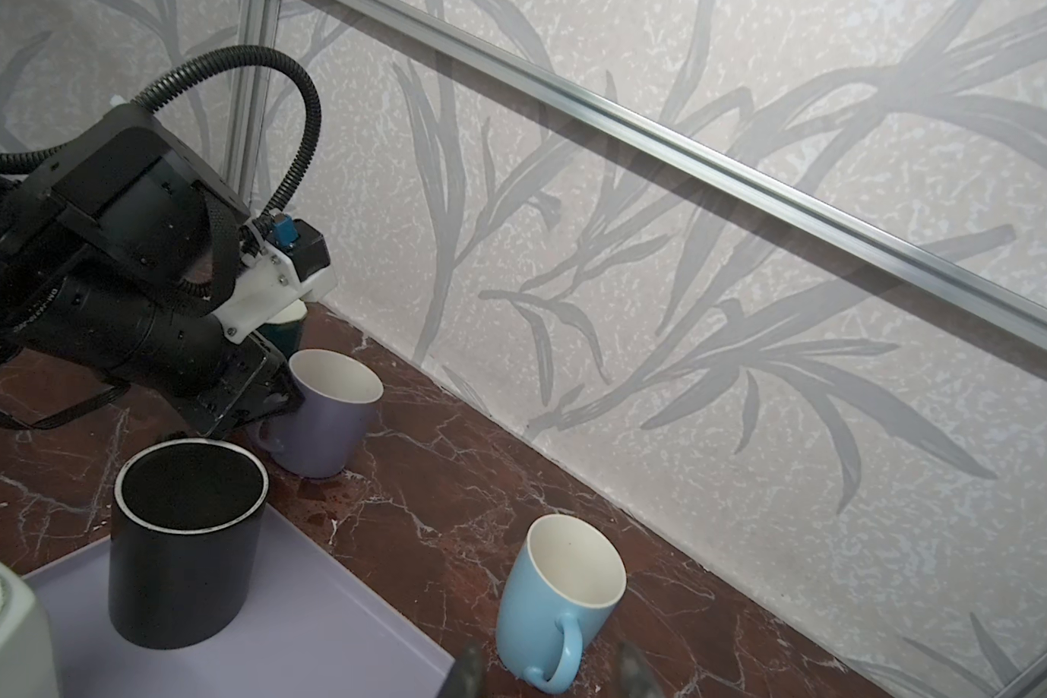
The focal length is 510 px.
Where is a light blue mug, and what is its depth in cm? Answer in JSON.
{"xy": [568, 574], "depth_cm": 43.5}
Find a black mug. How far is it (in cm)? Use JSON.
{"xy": [193, 483], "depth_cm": 34.6}
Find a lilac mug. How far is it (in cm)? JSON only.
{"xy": [310, 438], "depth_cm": 46.6}
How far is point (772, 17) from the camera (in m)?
0.513
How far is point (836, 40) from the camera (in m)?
0.498
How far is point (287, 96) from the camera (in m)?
0.764
